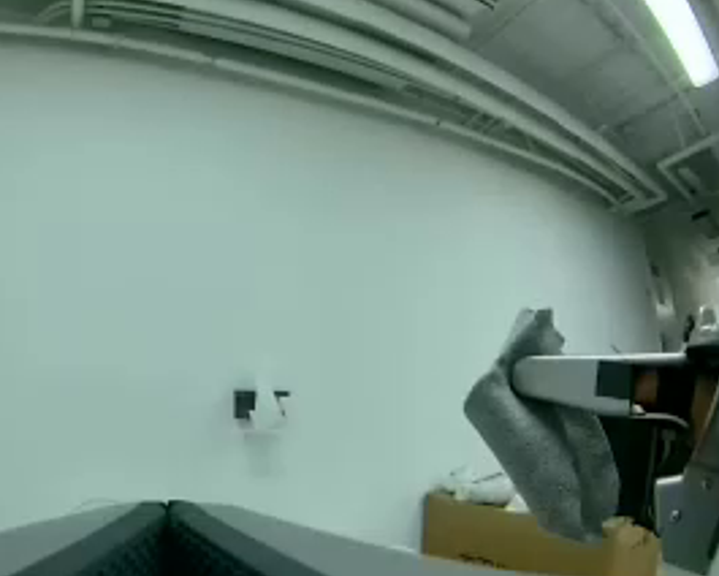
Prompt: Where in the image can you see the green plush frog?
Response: Green plush frog not found

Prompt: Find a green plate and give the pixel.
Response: No green plate in this image

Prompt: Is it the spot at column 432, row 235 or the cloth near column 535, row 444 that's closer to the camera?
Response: cloth near column 535, row 444

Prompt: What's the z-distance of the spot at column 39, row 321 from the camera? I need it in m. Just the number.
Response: 1.10

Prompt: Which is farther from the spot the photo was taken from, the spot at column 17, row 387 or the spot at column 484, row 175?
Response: spot at column 484, row 175

